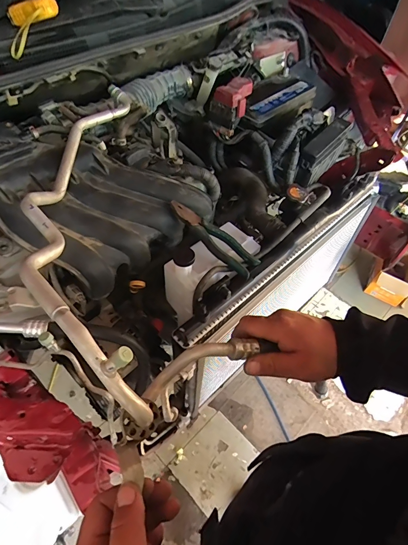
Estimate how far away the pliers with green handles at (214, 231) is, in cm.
61.0
